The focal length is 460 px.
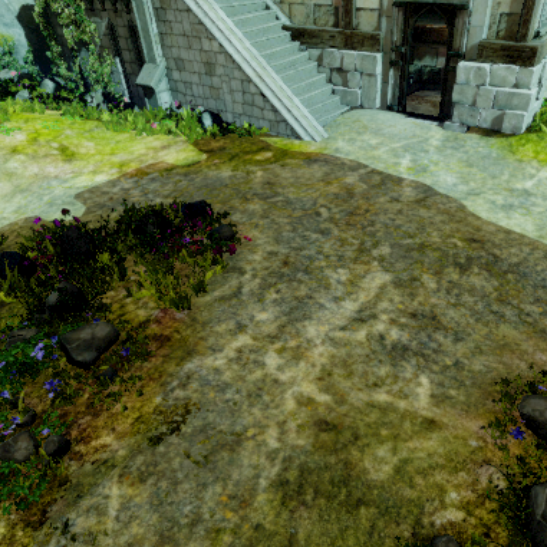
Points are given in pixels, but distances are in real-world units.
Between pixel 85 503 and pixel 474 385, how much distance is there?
4.01m

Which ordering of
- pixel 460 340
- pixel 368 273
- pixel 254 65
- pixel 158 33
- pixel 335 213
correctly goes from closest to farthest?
pixel 460 340
pixel 368 273
pixel 335 213
pixel 254 65
pixel 158 33

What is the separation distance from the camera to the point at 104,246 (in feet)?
24.9

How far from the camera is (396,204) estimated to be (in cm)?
821

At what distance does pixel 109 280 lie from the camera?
6966 millimetres

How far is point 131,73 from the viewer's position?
14477 mm

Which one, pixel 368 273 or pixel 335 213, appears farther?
pixel 335 213

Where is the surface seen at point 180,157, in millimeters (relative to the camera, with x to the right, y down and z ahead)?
(-2021, -2577, 10880)

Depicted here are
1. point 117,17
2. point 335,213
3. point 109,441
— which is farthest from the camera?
point 117,17

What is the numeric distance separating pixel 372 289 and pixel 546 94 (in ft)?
30.2

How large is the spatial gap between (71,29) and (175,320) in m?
13.1

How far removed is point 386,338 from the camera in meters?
5.47

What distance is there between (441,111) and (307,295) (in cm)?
758

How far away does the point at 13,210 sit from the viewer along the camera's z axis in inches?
368

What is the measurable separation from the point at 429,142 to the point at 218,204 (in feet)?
17.4

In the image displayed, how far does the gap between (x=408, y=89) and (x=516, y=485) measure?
11.7 m

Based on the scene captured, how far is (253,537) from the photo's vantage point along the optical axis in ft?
12.0

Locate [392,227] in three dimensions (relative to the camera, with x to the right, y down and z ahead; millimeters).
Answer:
(2023, -746, 7551)

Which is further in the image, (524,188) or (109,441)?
(524,188)

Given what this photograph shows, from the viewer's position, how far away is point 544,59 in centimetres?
996

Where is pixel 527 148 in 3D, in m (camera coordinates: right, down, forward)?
(5.63, -2.73, 9.77)

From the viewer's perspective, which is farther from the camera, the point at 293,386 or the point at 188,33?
the point at 188,33

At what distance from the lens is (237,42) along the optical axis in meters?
11.4
